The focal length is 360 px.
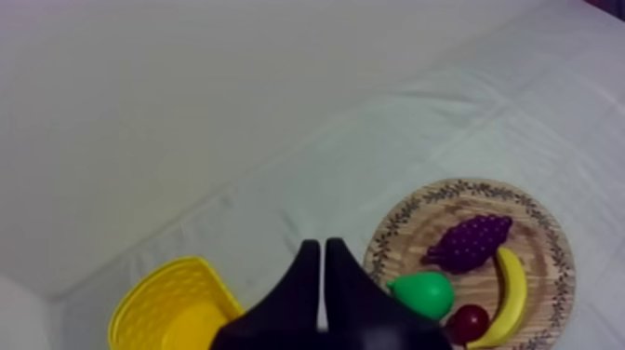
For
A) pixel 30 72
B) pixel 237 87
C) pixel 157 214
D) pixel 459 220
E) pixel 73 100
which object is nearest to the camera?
pixel 30 72

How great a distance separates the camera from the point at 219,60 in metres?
0.545

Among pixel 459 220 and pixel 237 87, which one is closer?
pixel 459 220

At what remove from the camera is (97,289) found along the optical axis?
23.38 inches

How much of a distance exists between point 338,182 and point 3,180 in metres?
0.590

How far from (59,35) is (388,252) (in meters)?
0.582

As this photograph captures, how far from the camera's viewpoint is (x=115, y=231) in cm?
60.2

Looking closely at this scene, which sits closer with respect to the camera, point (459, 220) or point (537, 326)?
point (537, 326)

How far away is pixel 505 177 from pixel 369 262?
0.939 feet

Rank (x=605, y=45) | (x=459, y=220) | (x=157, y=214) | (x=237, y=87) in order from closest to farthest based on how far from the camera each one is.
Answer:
(x=459, y=220) < (x=237, y=87) < (x=157, y=214) < (x=605, y=45)

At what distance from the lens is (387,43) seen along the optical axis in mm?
691

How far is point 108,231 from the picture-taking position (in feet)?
1.943

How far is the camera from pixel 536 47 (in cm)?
76.8

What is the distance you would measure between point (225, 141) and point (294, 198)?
0.160m

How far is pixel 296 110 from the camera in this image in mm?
675

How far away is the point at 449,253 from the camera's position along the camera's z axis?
1.537ft

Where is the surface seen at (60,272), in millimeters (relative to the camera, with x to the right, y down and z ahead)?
(-502, 189, 571)

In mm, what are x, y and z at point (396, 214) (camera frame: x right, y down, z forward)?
(134, 58, 560)

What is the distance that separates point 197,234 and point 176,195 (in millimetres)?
82

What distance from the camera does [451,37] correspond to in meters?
0.779

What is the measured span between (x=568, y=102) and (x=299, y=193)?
2.034ft

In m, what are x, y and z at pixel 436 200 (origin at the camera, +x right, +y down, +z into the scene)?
(0.202, 0.037, 0.560)
